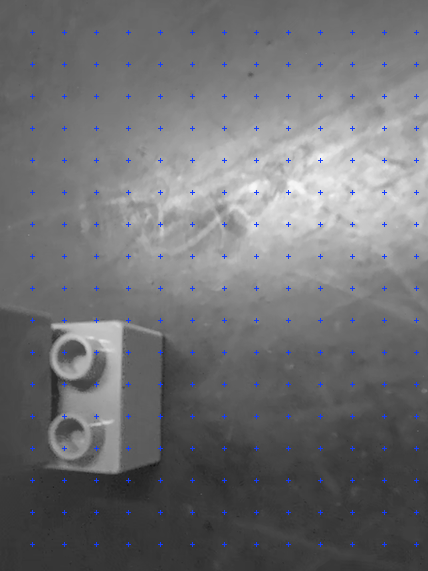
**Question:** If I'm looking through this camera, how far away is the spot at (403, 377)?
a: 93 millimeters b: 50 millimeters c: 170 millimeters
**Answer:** a

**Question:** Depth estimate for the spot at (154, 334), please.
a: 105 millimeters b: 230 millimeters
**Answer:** a

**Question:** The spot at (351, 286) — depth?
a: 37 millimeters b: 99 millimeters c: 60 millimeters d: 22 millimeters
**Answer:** b

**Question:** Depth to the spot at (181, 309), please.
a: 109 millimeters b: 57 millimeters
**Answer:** a

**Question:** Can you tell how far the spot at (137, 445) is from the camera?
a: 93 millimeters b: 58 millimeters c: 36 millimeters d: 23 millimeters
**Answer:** a

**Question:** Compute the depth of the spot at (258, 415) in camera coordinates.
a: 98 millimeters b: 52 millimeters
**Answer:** a

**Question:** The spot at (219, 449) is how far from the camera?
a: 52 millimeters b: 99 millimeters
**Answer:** b

